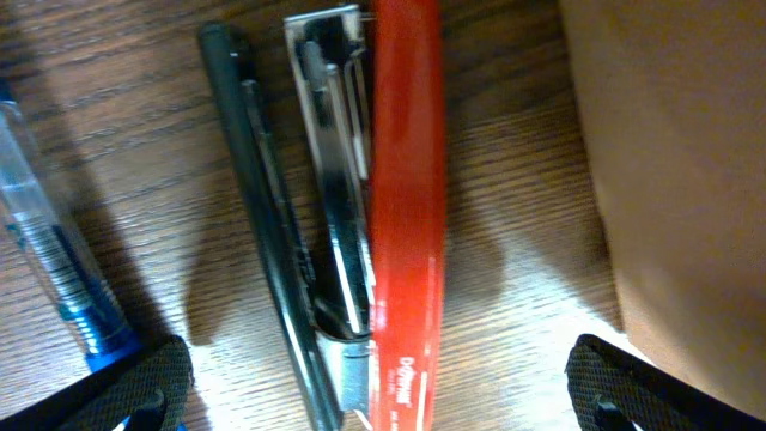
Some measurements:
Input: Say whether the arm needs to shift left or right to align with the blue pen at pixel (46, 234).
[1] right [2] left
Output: [2] left
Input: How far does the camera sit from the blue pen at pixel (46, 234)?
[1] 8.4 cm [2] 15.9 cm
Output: [1] 8.4 cm
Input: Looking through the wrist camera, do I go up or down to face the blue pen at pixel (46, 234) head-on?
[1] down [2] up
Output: [2] up
